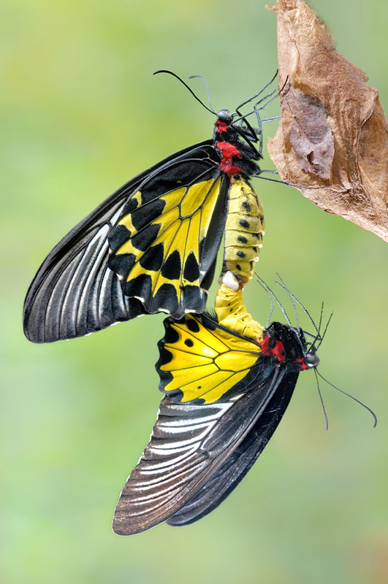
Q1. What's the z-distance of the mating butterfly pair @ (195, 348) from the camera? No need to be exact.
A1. Around 26 centimetres.

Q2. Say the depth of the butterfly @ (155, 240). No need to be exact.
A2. Around 26 centimetres.

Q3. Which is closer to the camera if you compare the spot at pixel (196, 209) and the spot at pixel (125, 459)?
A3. The spot at pixel (196, 209).

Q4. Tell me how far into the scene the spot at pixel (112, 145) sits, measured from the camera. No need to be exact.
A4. Around 33 centimetres.

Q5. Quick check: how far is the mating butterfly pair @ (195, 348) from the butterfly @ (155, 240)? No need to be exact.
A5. Around 3 centimetres.

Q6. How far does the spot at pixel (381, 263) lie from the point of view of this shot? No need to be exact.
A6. Around 31 centimetres.

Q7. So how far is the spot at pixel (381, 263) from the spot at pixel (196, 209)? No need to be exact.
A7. Around 8 centimetres.

